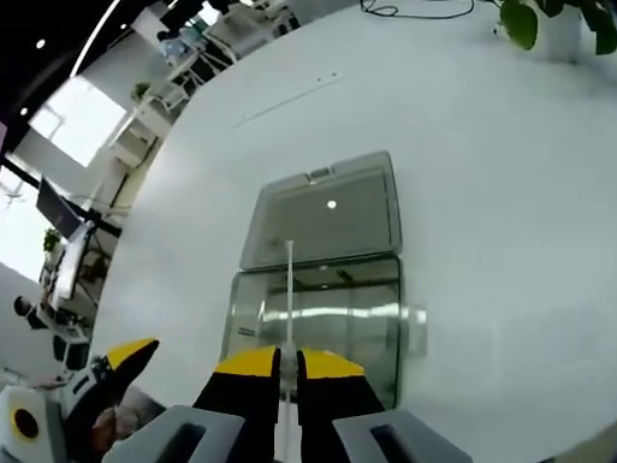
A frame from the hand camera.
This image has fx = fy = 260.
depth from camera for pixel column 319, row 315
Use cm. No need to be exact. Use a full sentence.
The estimated depth of pixel column 319, row 315 from the camera is 23 centimeters.
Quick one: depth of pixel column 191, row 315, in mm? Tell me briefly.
The depth of pixel column 191, row 315 is 318 millimeters.
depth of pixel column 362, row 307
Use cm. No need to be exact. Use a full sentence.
Looking through the camera, pixel column 362, row 307 is about 22 centimeters away.
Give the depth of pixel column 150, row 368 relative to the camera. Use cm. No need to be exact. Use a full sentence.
Looking through the camera, pixel column 150, row 368 is about 31 centimeters away.
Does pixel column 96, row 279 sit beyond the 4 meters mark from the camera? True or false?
False.
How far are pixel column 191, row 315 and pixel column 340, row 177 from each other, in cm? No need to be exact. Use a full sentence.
A straight line from pixel column 191, row 315 to pixel column 340, row 177 would be 27 centimeters long.
